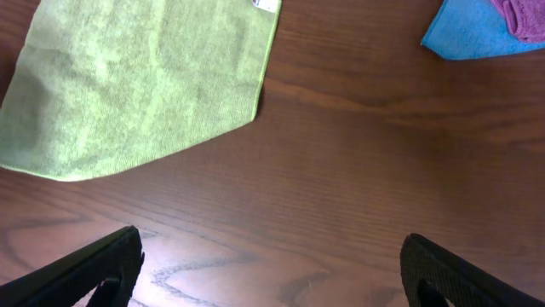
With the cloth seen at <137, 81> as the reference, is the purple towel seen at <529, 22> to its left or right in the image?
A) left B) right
B) right
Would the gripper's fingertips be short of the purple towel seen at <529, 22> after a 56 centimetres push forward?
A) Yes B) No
B) No
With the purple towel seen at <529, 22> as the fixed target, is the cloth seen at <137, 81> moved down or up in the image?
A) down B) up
B) up
